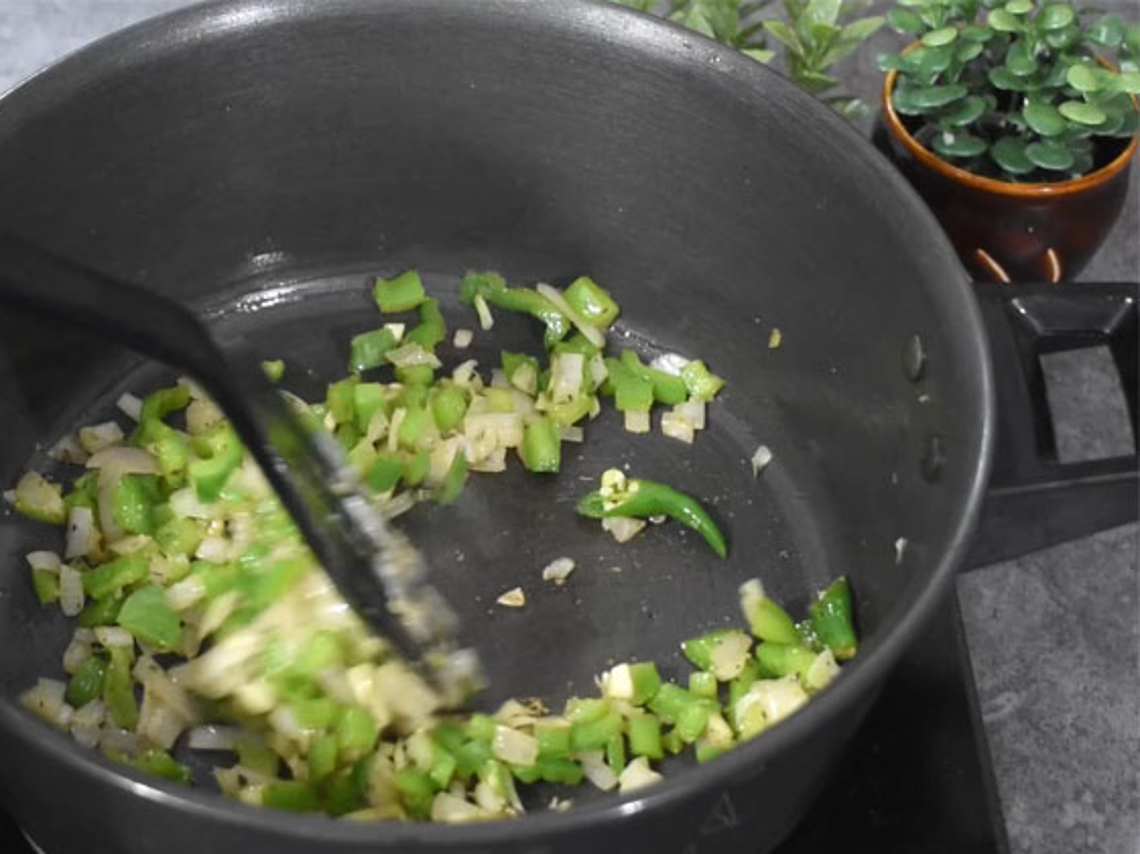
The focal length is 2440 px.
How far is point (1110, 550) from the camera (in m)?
0.69
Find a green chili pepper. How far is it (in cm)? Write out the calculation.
Pixel: (655, 507)
Edges: (584, 497), (720, 531)
Apparent size = sqrt((720 - 584)^2 + (531 - 497)^2) = 140 px
Actual size: about 3.7 cm
Depth = focal length * actual size / apparent size = 2440 * 3.7 / 140 = 64.5 cm
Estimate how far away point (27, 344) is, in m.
0.65
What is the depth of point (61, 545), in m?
0.64
